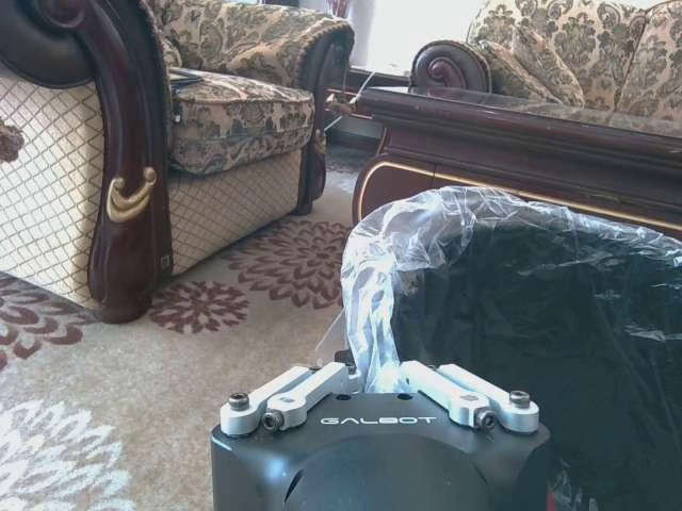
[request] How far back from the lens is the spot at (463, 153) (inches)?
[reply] Around 22.8 in.
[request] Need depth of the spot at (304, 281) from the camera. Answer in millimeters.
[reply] Around 1100 mm.
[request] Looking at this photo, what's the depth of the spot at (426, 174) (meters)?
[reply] Around 0.614 m.
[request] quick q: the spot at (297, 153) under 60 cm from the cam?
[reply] No.
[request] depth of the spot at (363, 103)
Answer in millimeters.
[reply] Around 605 mm.
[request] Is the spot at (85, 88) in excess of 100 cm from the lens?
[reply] No.
